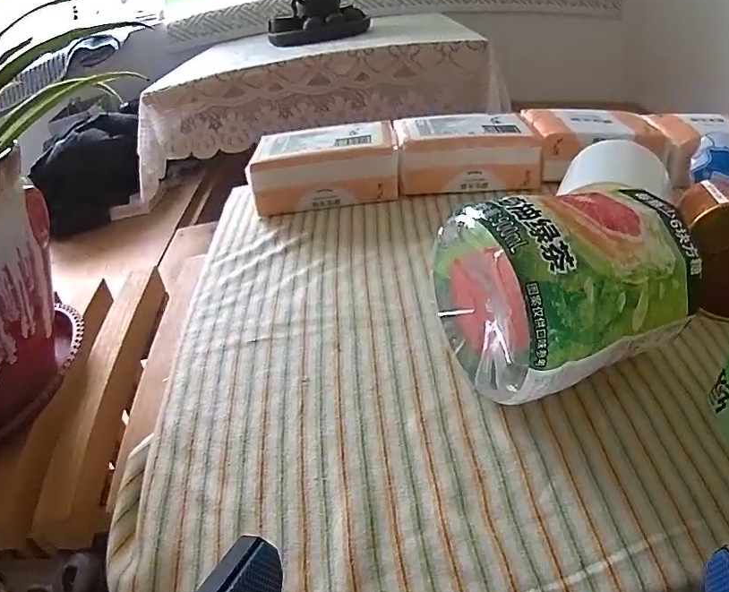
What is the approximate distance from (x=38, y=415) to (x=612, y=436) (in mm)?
334

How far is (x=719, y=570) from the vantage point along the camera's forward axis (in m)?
0.082

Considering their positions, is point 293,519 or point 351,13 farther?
point 351,13

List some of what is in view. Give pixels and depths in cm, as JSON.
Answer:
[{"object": "orange cup", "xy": [724, 258], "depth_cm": 26.6}, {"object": "big green tea cup", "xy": [562, 294], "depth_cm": 18.4}, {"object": "white cup", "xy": [612, 168], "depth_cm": 27.4}]

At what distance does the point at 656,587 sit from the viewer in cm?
15.0

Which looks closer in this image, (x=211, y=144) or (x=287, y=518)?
(x=287, y=518)

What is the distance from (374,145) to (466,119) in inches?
3.54

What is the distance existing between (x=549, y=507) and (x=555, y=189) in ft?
0.961

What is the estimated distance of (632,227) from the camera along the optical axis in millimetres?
205

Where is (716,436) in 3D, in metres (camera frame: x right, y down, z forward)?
(0.152, 0.059, 0.199)

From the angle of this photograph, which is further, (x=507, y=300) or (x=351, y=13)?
(x=351, y=13)

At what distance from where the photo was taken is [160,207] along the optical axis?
4.261 feet

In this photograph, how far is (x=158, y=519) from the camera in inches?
8.10

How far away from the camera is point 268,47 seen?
1201 millimetres

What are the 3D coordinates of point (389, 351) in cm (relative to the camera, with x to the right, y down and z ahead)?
(1.2, 2.8, 27.4)

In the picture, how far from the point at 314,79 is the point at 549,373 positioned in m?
0.967

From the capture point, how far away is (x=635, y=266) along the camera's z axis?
0.647ft

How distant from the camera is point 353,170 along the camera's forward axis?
16.02 inches
